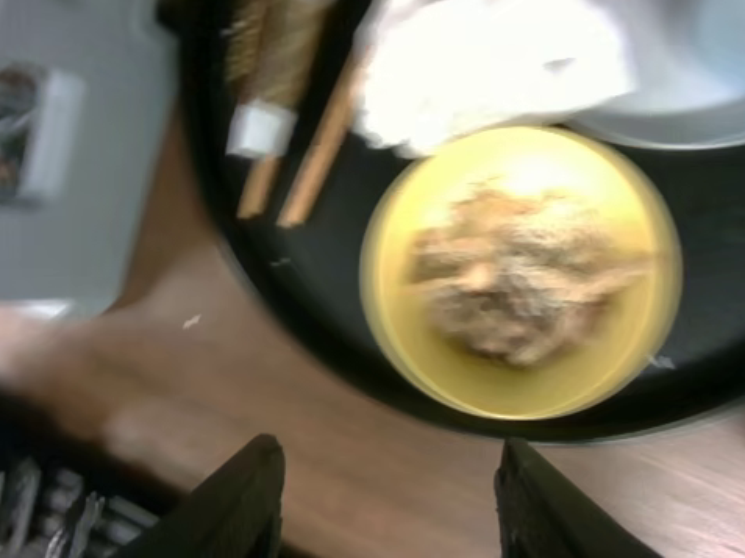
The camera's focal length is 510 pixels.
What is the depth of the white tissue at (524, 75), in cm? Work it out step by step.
Physical span: about 11.3 cm
Opposite edges: (360, 75), (631, 75)
Span in pixels = 631 - 360 = 271 px
Distance from the camera = focal length * physical span / span in pixels = 510 * 11.3 / 271 = 21.3 cm
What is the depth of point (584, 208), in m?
0.232
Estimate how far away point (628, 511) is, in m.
0.259
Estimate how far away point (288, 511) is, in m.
0.302
